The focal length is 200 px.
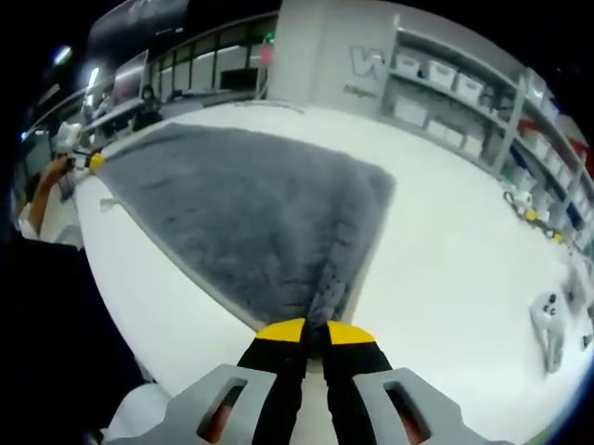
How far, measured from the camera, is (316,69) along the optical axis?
2.048 m

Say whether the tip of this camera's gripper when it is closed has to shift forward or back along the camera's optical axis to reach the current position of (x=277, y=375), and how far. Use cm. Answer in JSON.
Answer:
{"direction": "back", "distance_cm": 7.2}

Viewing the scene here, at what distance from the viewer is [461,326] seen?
0.398 ft

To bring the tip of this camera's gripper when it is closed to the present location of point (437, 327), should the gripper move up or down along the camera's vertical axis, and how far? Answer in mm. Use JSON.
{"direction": "down", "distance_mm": 25}

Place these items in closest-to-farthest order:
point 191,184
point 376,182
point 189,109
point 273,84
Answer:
point 191,184
point 376,182
point 189,109
point 273,84

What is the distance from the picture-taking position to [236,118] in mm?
553

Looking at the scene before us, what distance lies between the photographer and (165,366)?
7.7cm

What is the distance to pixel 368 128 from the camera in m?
0.662

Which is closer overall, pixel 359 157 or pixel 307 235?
pixel 307 235

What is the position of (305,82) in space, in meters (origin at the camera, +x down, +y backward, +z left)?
(-2.063, -2.170, 0.038)

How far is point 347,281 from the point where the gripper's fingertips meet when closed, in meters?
0.031

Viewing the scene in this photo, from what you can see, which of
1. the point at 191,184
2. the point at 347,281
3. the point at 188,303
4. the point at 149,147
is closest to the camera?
the point at 188,303

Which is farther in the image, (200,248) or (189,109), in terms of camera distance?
(189,109)

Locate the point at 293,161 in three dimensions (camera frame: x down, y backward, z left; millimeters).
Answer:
(-103, -283, 22)

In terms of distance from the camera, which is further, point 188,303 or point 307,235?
point 307,235

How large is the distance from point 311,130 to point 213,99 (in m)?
2.228

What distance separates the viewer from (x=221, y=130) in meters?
0.406

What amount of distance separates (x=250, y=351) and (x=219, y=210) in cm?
15.3

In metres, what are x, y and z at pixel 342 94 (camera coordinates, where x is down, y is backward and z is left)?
(-1.870, -2.204, -0.471)

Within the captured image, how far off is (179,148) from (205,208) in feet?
0.810

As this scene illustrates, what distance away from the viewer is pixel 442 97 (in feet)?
5.364

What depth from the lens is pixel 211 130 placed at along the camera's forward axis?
41.4cm

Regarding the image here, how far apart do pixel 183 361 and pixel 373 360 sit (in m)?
0.111

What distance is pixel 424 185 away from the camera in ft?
1.060

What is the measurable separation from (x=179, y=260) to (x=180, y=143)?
34.8 centimetres

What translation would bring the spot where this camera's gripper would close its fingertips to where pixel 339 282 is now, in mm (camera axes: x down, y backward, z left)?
(-16, -17, -12)

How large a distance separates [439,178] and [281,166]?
368mm
